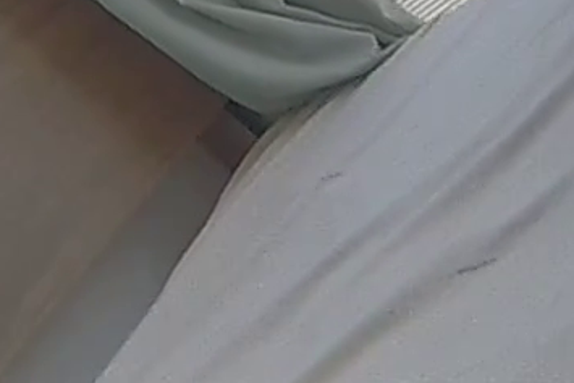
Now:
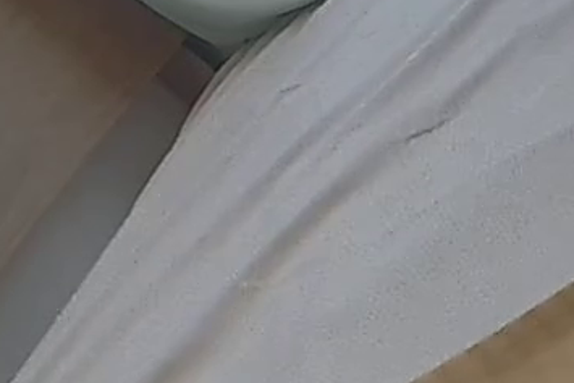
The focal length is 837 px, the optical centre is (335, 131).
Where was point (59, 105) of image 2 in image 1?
[97, 170]
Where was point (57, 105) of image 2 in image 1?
[95, 170]
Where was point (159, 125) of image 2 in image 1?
[198, 190]
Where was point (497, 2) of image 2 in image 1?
[551, 123]
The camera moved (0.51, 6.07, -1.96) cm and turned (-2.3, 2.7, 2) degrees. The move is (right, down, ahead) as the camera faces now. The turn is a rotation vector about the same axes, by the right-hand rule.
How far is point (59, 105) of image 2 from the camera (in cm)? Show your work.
Same point in image 1: (97, 170)
Lens distortion: too large to triangulate
Depth ~ 120.6 cm
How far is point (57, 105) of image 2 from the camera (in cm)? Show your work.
Same point in image 1: (95, 170)
Lens distortion: too large to triangulate
Depth ~ 120.2 cm
